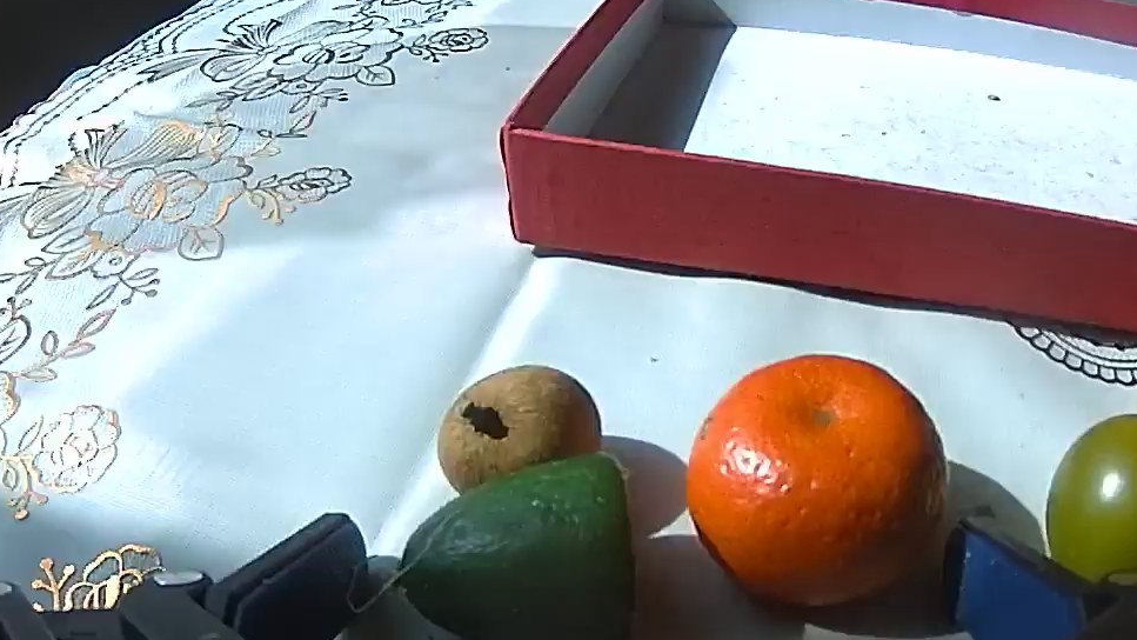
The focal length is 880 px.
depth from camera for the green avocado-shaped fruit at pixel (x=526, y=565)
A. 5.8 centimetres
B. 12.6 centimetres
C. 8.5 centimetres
B
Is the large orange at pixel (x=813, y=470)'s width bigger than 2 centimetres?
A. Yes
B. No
A
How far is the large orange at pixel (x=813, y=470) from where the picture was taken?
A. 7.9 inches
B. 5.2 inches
B
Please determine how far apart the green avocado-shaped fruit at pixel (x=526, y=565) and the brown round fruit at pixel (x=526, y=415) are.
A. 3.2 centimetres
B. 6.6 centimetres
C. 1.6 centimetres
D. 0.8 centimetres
A
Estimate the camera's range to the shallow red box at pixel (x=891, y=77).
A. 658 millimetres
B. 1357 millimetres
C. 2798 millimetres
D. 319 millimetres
D
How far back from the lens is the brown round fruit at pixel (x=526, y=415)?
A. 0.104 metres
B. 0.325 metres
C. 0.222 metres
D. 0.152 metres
D
